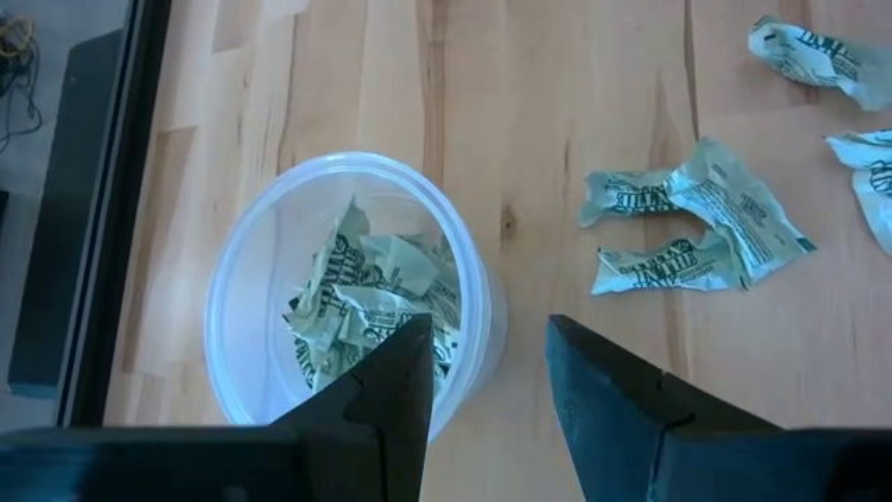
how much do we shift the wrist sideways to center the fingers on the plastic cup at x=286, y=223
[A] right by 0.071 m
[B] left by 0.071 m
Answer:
B
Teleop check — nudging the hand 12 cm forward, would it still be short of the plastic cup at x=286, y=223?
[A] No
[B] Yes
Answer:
A
